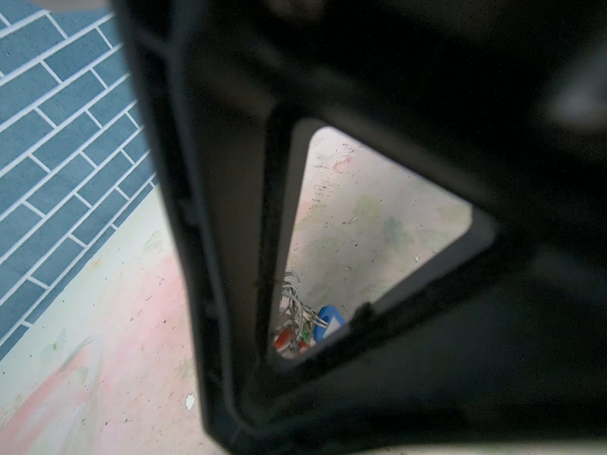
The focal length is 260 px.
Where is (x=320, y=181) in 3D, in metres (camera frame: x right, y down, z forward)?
(0.020, -0.054, 0.354)

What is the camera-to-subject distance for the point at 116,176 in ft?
1.74

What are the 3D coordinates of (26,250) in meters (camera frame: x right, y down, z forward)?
(-0.478, 0.036, 0.415)

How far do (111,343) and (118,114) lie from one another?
441mm

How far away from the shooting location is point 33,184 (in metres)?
0.42

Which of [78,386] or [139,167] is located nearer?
[78,386]

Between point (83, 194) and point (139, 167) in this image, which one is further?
point (139, 167)

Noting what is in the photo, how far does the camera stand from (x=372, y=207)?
11.35 inches

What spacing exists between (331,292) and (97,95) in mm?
578

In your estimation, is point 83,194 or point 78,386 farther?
point 83,194

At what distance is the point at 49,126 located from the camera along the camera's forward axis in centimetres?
43.9

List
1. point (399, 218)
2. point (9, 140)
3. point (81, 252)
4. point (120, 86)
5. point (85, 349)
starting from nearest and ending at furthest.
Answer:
point (399, 218)
point (85, 349)
point (9, 140)
point (81, 252)
point (120, 86)

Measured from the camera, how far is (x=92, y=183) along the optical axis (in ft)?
1.62

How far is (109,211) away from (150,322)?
13.37 inches

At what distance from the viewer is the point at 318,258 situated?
0.27m

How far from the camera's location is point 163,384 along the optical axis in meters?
0.24

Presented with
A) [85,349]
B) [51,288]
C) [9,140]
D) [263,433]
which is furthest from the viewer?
[51,288]

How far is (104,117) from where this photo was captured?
1.672 feet

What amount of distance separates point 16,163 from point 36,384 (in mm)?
328

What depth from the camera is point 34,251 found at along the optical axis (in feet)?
1.39

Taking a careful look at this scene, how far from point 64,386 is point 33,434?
1.91 inches

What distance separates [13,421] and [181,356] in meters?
0.26

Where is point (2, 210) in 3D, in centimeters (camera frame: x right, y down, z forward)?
(-48.4, -2.7, 39.0)
